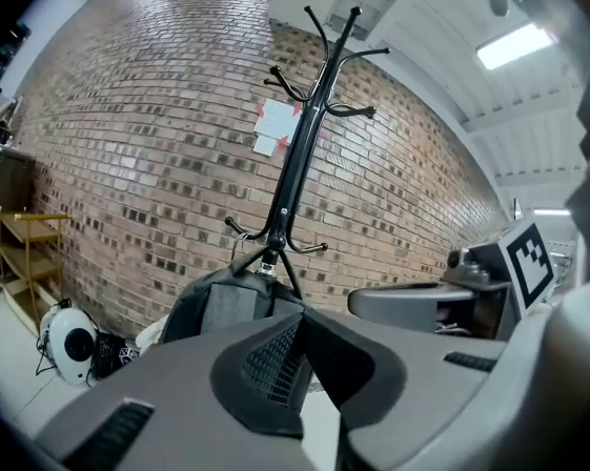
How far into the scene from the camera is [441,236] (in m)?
1.01

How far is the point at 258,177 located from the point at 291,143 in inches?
16.03

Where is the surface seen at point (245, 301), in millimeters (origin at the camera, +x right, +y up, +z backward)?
(-66, -87, -198)

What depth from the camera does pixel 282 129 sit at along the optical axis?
689 mm

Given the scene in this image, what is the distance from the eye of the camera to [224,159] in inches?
25.57

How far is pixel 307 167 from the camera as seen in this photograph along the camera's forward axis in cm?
33.1

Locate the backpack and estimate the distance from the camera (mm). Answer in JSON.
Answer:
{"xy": [222, 303], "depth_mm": 178}

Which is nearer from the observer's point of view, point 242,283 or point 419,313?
point 419,313

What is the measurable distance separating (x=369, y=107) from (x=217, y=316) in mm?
463

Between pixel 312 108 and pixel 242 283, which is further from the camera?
pixel 312 108

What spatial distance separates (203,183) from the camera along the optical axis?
0.64 m

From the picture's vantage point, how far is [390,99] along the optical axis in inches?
31.89

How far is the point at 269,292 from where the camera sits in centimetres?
25.1

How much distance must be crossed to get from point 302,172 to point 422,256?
115.6cm

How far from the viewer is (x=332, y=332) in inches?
2.96

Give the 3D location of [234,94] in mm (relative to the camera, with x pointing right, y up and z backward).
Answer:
(-314, 710, -617)

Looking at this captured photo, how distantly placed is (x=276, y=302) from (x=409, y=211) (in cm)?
105.8

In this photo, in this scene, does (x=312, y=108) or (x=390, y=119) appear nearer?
(x=312, y=108)
